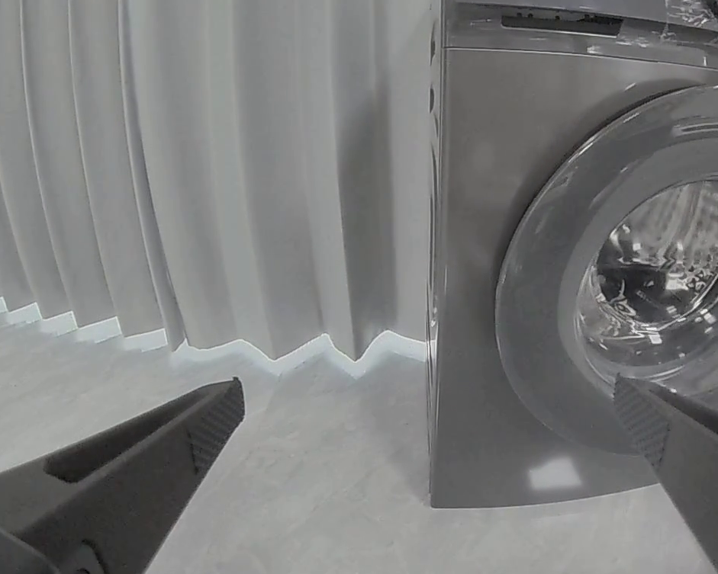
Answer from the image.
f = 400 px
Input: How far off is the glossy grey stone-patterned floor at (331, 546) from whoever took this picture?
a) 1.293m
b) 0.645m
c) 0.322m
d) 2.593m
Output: b
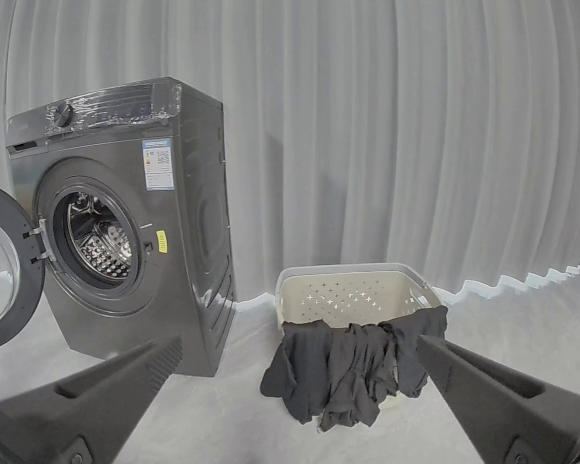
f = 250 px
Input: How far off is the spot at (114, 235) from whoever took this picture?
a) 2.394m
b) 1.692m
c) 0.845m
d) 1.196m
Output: c
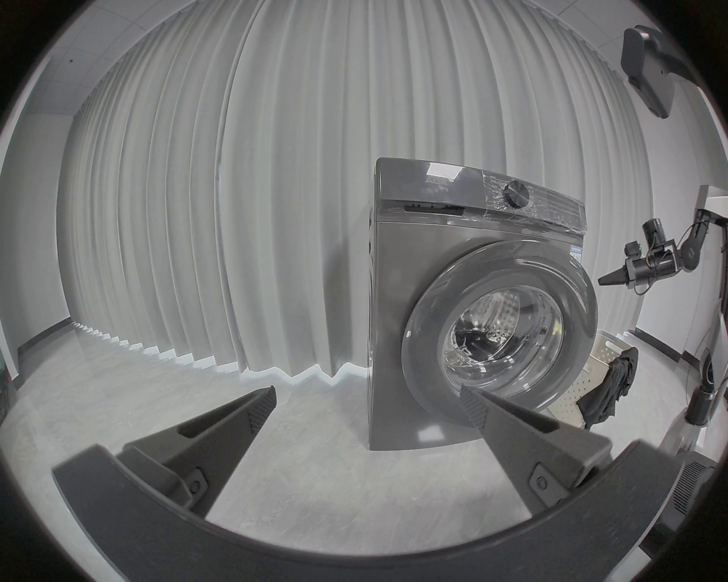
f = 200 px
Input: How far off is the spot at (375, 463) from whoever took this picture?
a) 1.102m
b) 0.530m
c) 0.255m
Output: b
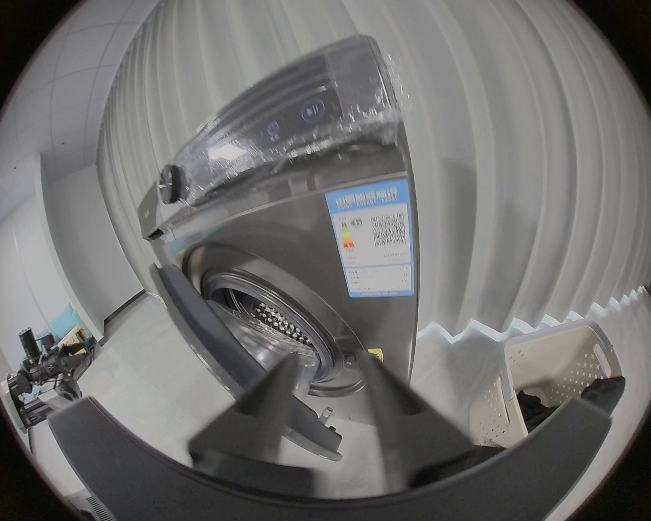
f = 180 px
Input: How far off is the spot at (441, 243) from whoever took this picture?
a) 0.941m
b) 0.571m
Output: b
